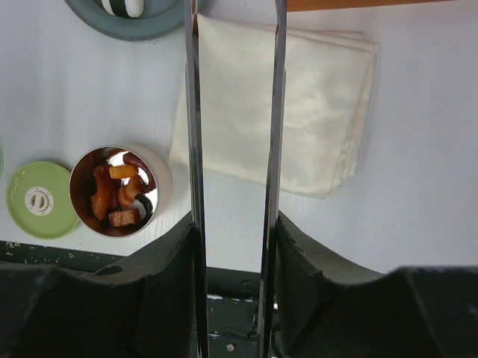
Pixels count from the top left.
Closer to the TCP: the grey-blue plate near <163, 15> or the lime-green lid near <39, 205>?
The grey-blue plate
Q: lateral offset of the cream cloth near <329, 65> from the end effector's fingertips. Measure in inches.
Right 4.4in
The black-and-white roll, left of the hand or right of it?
Left
